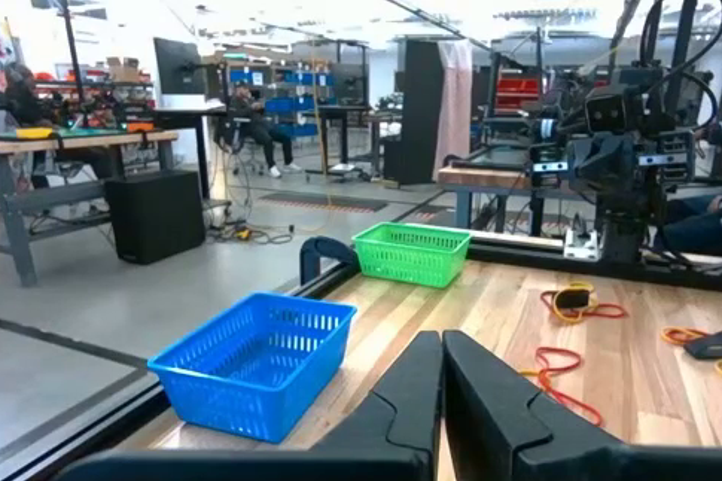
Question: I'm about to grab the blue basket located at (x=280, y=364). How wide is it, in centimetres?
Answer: Best guess: 13 cm.

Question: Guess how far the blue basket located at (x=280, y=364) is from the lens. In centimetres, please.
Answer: 46 cm.

